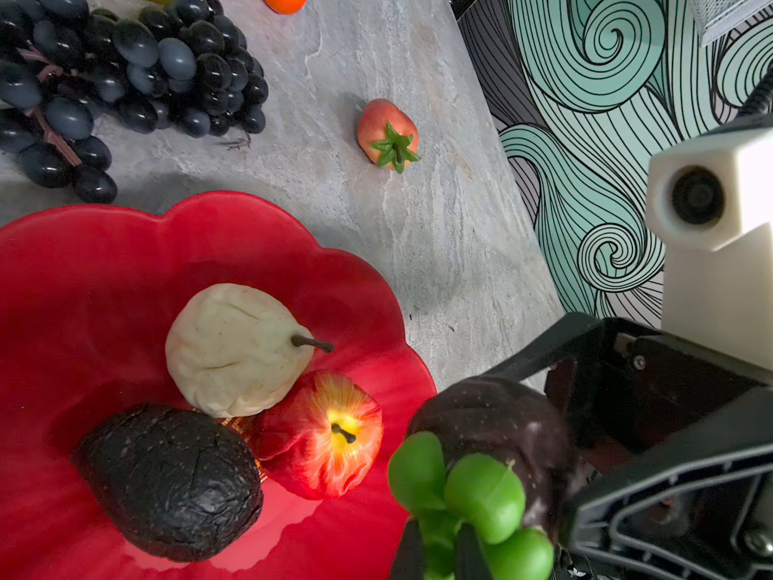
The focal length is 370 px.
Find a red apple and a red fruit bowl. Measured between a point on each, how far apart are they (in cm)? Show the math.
Red apple: at (316, 436), depth ≈ 19.2 cm
Red fruit bowl: at (70, 294), depth ≈ 16.6 cm
Difference in the image plane ≈ 12.4 cm
Depth difference = 19.2 − 16.6 = 2.6 cm
Distance = √(difference in the image plane² + depth difference²) = √(12.4² + 2.6²) = 12.7 cm
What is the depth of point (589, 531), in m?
0.100
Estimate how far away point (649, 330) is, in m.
0.158
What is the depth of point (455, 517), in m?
0.101
